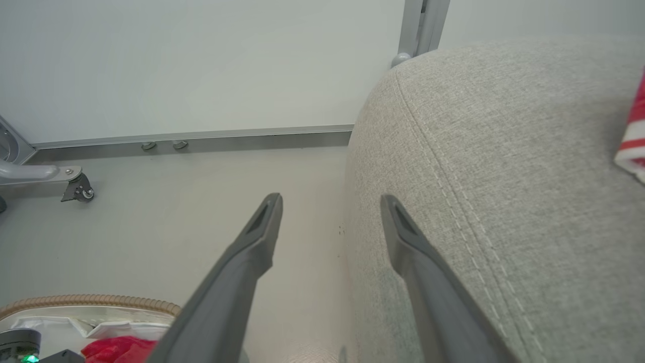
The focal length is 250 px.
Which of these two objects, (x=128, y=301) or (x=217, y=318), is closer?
(x=217, y=318)

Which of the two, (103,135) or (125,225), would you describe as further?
(103,135)

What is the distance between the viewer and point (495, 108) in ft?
0.481

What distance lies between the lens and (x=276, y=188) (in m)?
0.567

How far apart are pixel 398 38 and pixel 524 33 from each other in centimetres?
24.3

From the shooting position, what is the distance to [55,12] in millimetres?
407

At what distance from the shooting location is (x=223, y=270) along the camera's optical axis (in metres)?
0.072

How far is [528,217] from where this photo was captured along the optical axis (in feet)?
0.339

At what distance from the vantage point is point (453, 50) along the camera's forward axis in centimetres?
21.7

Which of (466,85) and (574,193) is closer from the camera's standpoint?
(574,193)

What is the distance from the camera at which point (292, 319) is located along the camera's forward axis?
38.1cm

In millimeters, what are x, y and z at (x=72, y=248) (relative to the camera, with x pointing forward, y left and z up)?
(486, 512, -140)

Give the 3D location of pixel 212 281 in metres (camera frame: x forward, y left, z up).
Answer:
(0.069, 0.031, -0.028)

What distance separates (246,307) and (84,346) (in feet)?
1.345

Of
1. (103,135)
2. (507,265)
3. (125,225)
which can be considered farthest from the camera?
(103,135)

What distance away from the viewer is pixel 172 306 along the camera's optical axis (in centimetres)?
25.9

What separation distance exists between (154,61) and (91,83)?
0.539 ft

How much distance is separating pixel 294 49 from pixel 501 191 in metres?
0.460

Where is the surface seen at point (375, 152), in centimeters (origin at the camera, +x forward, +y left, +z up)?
(20.0, -4.3, 2.3)

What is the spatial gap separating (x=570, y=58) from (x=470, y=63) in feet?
0.213

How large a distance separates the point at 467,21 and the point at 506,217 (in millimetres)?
493

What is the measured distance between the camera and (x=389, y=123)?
199 millimetres

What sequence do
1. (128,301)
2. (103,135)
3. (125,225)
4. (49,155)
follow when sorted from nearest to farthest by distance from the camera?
1. (128,301)
2. (125,225)
3. (103,135)
4. (49,155)
